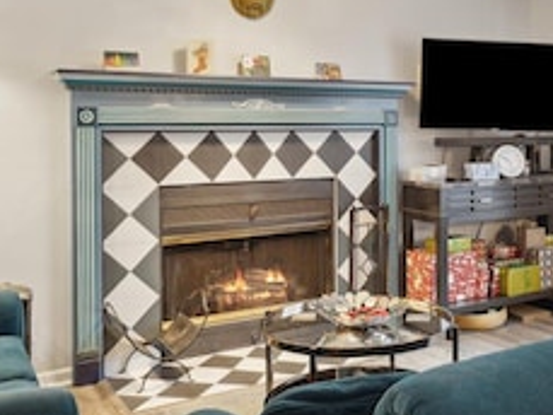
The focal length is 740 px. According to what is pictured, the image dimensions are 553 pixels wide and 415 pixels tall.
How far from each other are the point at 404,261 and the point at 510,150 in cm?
108

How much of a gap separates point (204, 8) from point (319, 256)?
5.66 feet

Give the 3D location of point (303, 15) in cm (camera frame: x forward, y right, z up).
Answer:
(470, 18, 123)

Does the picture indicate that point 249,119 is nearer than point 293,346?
No

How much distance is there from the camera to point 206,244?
183 inches

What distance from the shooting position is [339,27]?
15.8 feet

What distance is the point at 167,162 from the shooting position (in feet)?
14.4

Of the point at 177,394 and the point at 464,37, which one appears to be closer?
the point at 177,394

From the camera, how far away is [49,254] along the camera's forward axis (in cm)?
420

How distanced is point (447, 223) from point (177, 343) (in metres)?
1.79

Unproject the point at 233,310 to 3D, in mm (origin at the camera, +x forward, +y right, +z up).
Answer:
(4756, -230, -614)

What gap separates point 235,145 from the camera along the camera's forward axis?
14.9ft

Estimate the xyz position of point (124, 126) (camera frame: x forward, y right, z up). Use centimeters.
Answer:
(421, -79, 45)

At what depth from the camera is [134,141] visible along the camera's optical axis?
4300mm

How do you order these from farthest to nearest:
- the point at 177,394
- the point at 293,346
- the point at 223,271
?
1. the point at 223,271
2. the point at 177,394
3. the point at 293,346

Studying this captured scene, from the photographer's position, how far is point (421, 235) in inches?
202

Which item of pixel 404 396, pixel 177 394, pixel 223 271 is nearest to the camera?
pixel 404 396

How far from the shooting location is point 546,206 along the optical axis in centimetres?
499

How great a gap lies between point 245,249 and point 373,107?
4.04 ft

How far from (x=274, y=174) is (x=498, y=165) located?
1568 mm

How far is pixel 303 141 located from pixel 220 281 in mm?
990

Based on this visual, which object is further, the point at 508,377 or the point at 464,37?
the point at 464,37

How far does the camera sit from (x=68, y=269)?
420cm
